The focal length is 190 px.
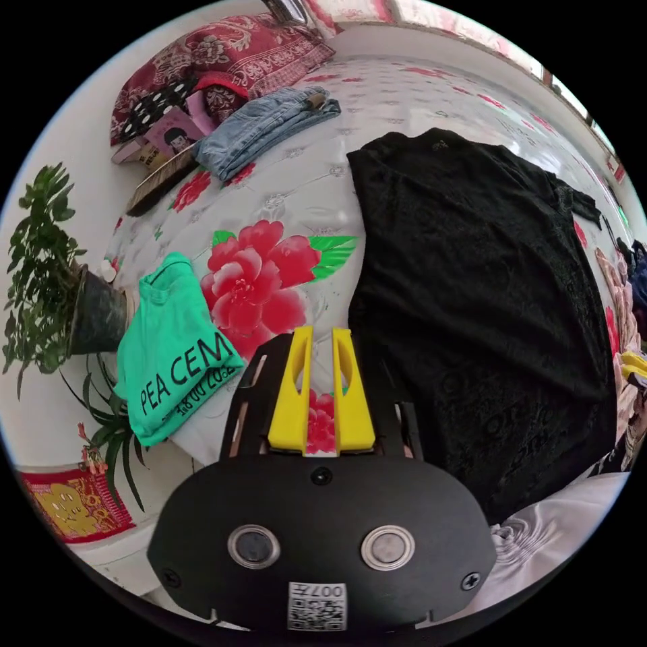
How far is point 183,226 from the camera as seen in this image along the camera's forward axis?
1.082ft

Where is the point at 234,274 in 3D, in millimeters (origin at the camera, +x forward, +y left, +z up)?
(273, 146, 86)

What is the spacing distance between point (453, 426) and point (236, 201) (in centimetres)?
51.0

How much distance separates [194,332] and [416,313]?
285mm

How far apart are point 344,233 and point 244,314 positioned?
0.183 meters

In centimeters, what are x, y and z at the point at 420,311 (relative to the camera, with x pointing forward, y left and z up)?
(19.4, -10.5, 1.9)

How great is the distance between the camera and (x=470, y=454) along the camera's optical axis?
6.63 inches

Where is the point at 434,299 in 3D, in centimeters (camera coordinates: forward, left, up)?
(19.4, -12.4, 3.3)

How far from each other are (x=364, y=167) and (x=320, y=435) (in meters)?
0.383

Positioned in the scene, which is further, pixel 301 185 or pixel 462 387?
pixel 301 185

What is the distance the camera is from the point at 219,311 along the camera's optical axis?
0.272m

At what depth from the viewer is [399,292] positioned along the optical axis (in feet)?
0.655

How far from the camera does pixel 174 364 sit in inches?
8.37

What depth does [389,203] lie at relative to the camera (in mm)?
217

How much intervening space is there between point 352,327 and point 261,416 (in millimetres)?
163

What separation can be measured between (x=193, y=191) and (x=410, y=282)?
570 millimetres

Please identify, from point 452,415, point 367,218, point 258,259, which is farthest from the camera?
point 258,259

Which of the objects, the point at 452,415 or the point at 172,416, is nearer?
the point at 452,415

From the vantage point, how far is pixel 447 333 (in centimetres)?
19.2

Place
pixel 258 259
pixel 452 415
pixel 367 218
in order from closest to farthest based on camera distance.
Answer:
pixel 452 415, pixel 367 218, pixel 258 259

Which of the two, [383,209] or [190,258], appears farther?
[190,258]

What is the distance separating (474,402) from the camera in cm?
18.0

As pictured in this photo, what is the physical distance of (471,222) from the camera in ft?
0.646
